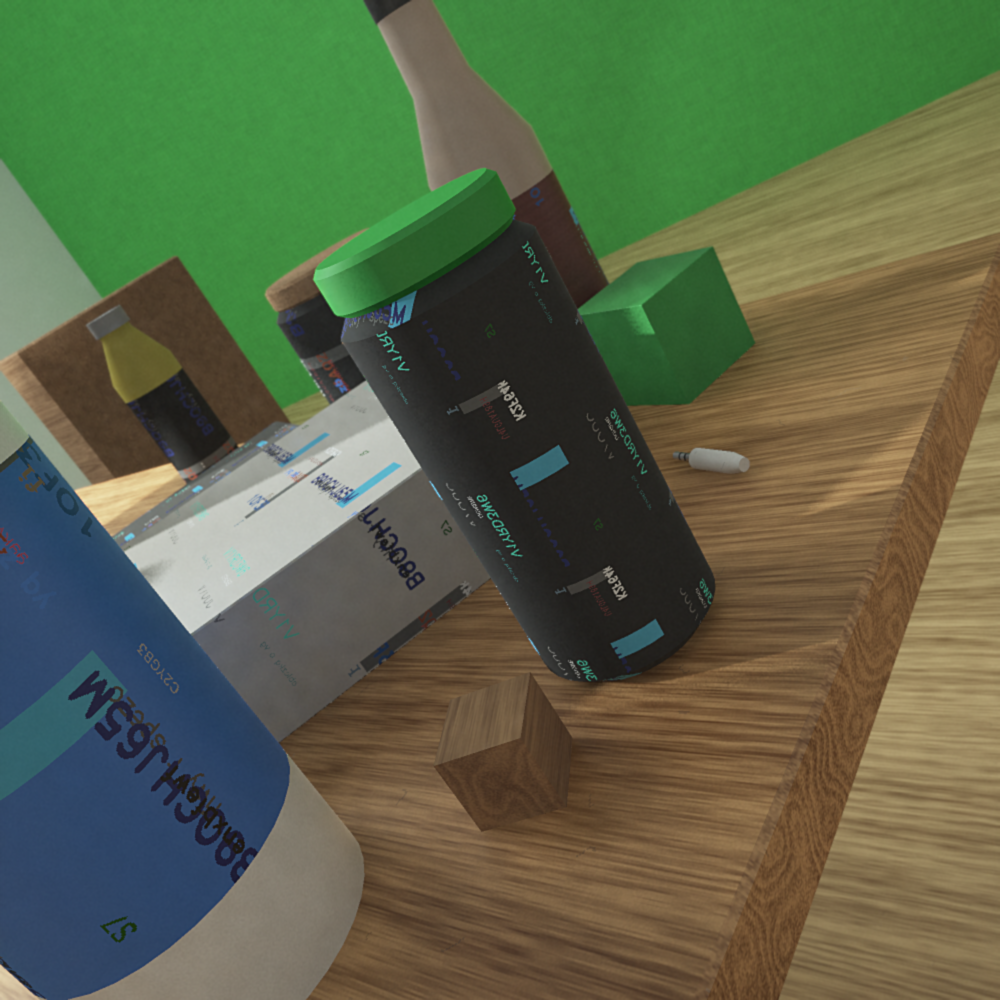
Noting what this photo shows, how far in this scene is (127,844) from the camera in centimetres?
22.3

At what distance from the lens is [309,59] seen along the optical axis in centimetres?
372.6

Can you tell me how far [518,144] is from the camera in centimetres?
46.0

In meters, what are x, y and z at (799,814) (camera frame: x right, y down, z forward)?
(0.074, 0.078, 0.234)

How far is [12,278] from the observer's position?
4.056 metres

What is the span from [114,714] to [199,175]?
4281 mm

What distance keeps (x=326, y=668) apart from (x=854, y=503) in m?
0.207

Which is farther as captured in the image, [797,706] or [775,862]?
[797,706]

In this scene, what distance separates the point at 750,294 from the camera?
8.704 ft

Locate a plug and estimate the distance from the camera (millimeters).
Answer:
(714, 460), 373 millimeters

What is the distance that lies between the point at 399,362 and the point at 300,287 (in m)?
0.343

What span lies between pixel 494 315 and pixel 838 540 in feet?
0.452

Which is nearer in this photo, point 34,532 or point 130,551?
point 34,532

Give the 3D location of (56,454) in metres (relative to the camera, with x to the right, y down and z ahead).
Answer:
(-1.852, -0.190, 3.955)

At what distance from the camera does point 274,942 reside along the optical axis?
9.69 inches

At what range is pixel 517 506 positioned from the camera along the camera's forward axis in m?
0.265

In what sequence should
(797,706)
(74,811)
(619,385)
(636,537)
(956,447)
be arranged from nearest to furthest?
(74,811) → (797,706) → (636,537) → (956,447) → (619,385)

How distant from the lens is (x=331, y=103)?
3.797 meters

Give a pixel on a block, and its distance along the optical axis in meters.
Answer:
(668,327), 0.437 meters
